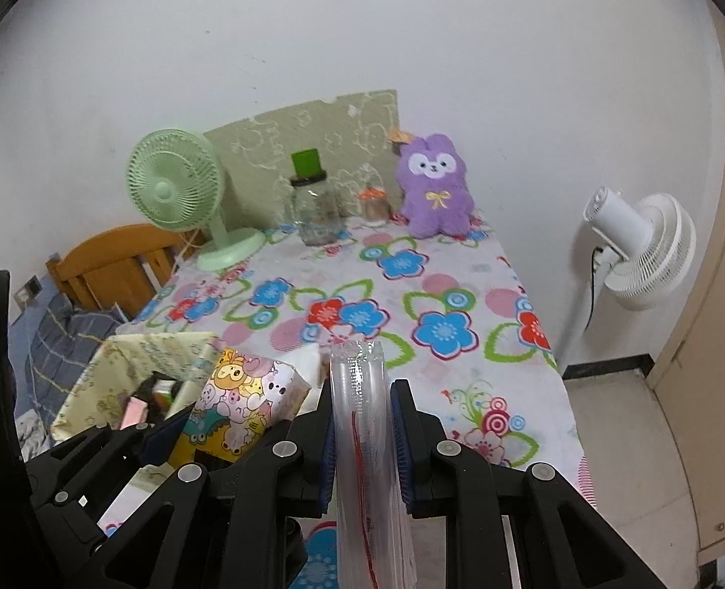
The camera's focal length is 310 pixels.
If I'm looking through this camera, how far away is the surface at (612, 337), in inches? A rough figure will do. Depth: 34 in.
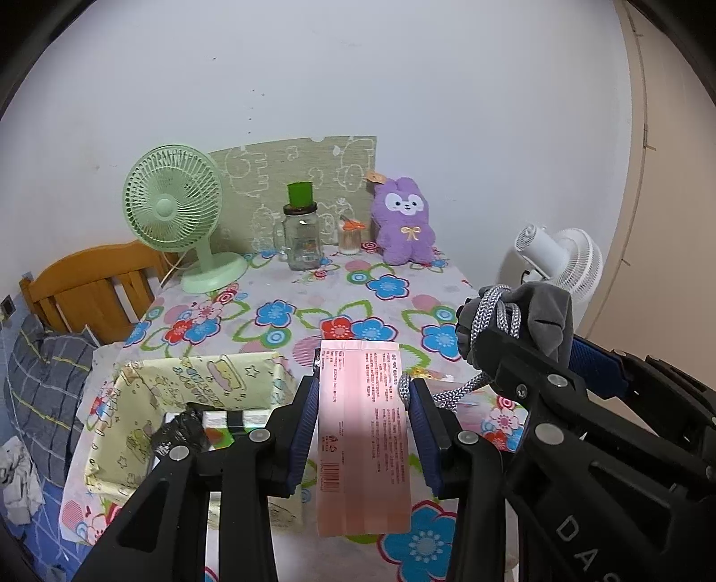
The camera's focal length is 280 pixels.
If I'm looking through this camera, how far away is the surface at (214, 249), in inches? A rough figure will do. Depth: 26 in.
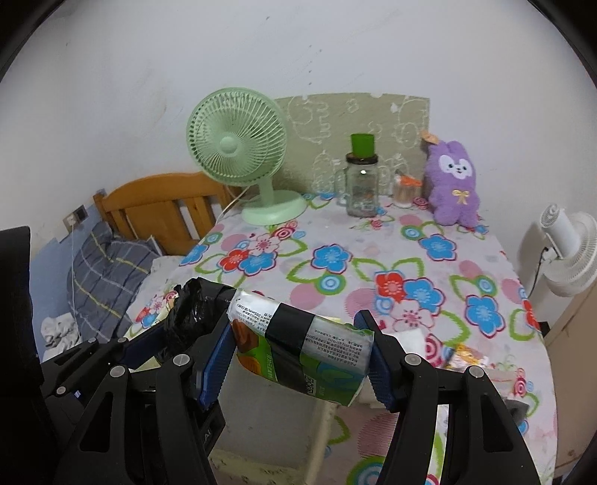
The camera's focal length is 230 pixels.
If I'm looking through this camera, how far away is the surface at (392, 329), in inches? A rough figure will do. Depth: 11 in.
